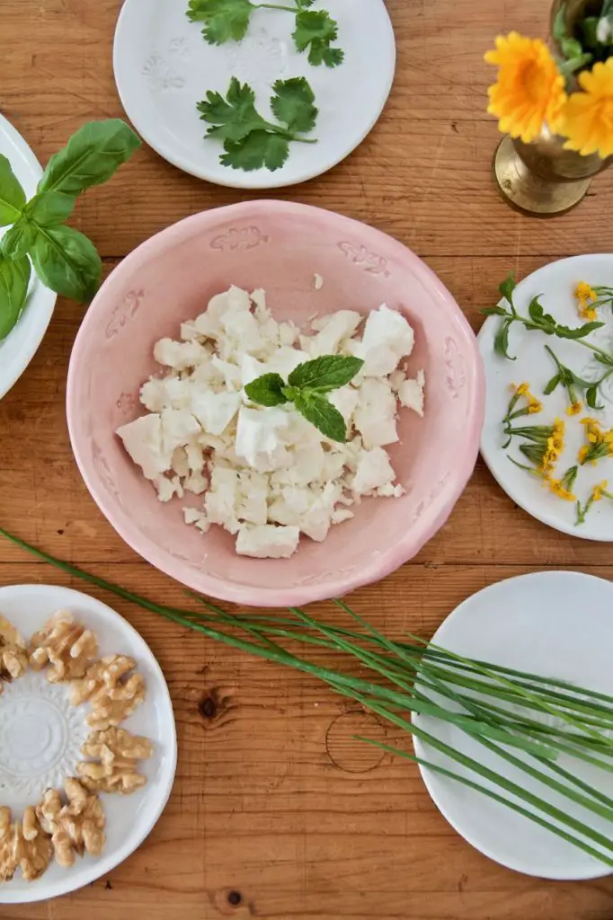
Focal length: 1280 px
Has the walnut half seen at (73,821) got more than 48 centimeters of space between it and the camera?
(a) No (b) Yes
b
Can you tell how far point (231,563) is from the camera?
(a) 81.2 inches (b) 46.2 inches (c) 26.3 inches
c
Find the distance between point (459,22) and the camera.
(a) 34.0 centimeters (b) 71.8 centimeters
b
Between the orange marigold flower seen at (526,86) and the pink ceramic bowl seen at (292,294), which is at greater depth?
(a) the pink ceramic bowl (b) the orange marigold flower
a
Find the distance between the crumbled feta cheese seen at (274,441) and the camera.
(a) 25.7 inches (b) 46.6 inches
a
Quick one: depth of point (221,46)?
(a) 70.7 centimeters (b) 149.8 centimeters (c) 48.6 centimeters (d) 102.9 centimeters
a
